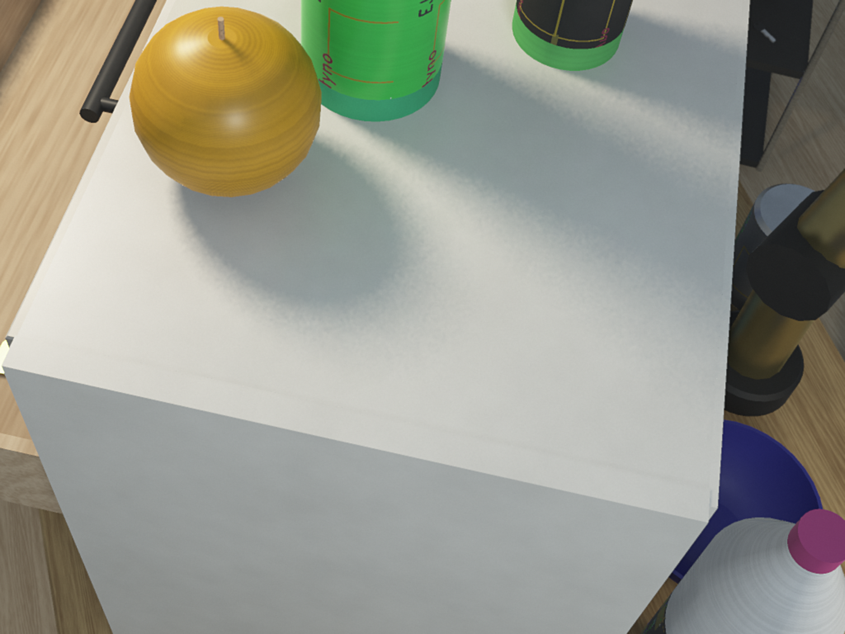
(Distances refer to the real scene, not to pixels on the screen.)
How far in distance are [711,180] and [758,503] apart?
0.465 meters

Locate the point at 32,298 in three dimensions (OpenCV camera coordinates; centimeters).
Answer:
(-17.1, -0.8, 51.1)

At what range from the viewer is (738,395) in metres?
0.982

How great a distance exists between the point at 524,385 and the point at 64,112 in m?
0.479

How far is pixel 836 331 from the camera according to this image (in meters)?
2.059

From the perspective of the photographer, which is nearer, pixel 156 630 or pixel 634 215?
pixel 634 215

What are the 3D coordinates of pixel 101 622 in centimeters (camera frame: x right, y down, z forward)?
(-23.7, 22.6, 86.3)

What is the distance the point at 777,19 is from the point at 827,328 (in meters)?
0.565

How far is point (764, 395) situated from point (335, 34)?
59.6cm

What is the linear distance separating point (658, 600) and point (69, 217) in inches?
22.64

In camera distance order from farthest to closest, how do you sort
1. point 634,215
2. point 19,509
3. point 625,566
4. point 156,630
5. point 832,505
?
point 19,509
point 832,505
point 156,630
point 634,215
point 625,566

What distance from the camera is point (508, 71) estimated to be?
1.933 ft

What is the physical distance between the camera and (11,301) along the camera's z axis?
73.6cm

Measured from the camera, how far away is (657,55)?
60.5 centimetres

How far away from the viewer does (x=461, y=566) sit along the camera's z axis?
549 millimetres

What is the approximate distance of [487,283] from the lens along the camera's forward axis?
516 millimetres

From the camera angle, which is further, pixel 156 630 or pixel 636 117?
pixel 156 630

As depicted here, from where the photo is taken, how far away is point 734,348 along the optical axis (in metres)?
0.979

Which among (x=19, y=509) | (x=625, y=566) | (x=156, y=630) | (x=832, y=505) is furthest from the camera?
(x=19, y=509)

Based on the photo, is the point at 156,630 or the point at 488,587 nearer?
the point at 488,587

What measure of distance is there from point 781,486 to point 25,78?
0.659m

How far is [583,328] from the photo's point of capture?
50.8 cm

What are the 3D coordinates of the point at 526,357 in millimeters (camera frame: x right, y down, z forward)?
(45, 17, 497)
